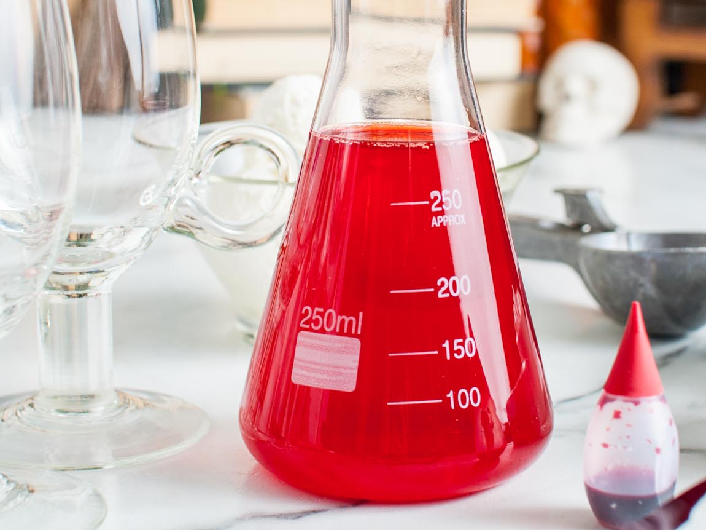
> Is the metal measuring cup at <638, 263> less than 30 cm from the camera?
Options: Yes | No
No
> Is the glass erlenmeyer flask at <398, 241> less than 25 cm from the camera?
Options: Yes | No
No
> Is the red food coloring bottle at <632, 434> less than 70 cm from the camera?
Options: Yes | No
Yes
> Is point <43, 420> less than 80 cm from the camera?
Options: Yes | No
Yes
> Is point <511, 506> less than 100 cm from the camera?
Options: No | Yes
Yes
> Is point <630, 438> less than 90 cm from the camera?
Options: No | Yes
Yes
